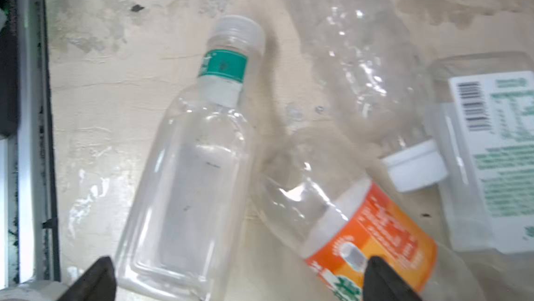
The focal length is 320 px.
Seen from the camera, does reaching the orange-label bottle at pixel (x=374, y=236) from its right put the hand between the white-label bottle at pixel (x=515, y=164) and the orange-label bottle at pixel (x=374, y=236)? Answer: yes
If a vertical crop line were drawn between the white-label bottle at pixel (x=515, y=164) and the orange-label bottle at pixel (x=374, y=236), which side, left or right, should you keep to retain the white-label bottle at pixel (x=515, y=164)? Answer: right
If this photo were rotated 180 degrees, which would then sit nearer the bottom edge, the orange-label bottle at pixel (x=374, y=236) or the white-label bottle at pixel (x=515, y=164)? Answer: the white-label bottle
